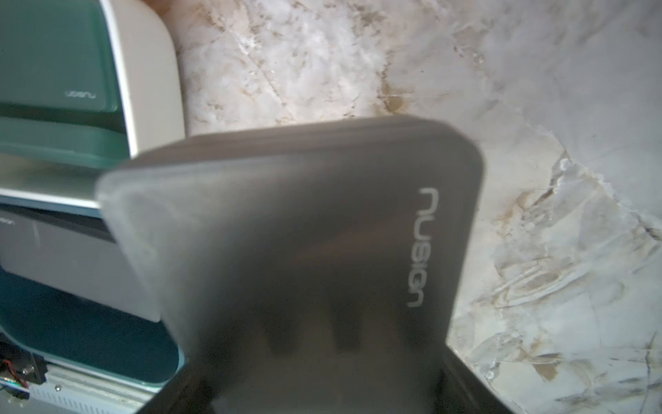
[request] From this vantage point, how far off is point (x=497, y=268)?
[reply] Approximately 8 in
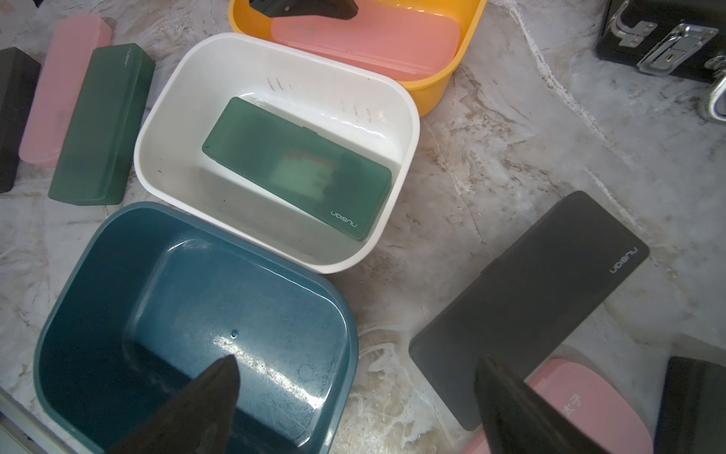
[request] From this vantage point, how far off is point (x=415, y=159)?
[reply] Approximately 11 in
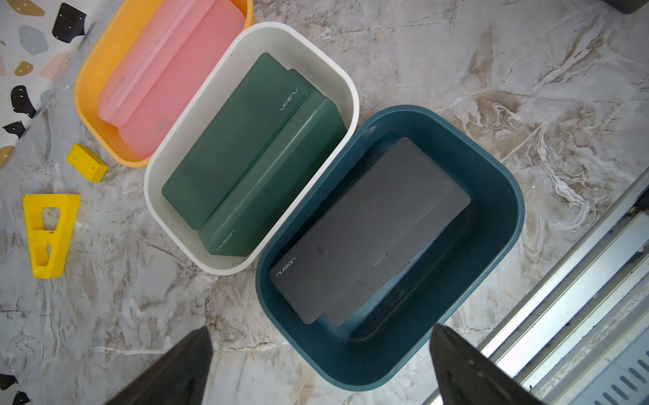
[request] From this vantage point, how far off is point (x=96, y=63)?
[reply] Approximately 12 in
